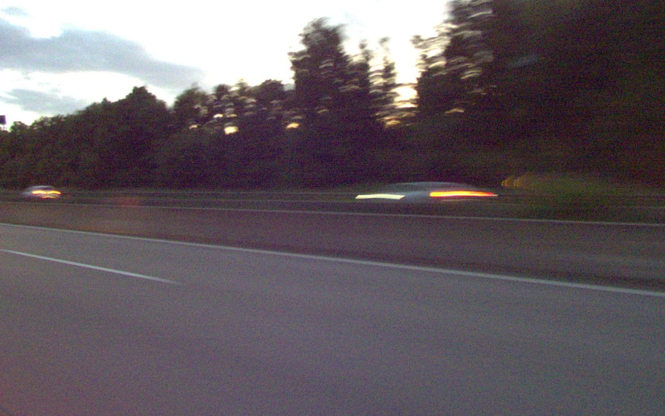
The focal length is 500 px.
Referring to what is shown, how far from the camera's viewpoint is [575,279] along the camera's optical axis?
8.23 meters

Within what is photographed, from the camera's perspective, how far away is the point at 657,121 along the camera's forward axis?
2805cm

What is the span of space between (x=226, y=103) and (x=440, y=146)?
30750mm

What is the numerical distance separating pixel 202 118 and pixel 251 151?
14.3m

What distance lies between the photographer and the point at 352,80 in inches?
1669

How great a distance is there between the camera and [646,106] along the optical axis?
27867 millimetres

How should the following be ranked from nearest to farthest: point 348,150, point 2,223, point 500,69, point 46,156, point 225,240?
point 225,240 < point 2,223 < point 500,69 < point 348,150 < point 46,156

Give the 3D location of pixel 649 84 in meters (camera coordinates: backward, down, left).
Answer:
(-28.87, -6.48, -16.76)

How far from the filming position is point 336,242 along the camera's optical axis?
426 inches

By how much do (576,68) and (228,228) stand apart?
102 ft

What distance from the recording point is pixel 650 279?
778 cm

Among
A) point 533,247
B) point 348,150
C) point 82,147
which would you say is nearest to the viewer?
point 533,247

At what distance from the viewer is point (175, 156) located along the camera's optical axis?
52.4 meters

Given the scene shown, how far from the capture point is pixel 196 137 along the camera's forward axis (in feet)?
175

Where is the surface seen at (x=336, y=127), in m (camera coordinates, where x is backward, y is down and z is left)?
(-40.63, -6.32, -0.21)

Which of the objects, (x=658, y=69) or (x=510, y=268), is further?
(x=658, y=69)

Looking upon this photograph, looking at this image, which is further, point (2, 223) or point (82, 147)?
point (82, 147)

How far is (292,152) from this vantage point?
43034 millimetres

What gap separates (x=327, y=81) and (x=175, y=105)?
27050 millimetres

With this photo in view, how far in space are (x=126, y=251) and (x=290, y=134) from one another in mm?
33885

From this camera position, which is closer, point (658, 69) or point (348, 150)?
point (658, 69)

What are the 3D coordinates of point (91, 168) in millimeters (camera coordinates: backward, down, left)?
(-64546, -5079, 32650)

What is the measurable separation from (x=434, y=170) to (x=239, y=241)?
83.9 feet
